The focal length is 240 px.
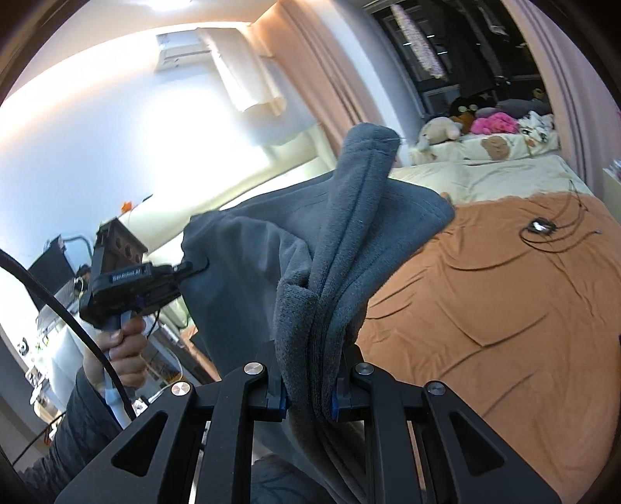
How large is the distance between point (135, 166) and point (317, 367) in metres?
1.481

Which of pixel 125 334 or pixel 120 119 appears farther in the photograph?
pixel 120 119

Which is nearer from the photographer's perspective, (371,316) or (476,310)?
(476,310)

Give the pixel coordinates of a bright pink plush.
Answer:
(495, 123)

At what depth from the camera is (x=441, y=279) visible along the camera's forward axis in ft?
1.812

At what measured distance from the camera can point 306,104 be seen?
162.5 cm

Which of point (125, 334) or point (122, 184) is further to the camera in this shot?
point (122, 184)

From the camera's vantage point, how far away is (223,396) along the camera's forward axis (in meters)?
0.066

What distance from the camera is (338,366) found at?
0.081m

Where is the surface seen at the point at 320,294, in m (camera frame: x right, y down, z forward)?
(0.004, 0.009, 0.082)

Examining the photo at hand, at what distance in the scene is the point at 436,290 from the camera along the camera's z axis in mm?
532

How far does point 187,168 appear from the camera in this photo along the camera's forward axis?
48.89 inches

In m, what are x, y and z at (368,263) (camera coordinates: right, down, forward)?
(0.020, -0.001, 0.083)

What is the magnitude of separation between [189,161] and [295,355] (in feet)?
4.969

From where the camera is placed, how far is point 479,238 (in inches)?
22.27

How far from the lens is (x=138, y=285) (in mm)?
181

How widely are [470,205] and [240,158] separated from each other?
4.021 ft

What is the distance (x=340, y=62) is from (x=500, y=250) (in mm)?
1549
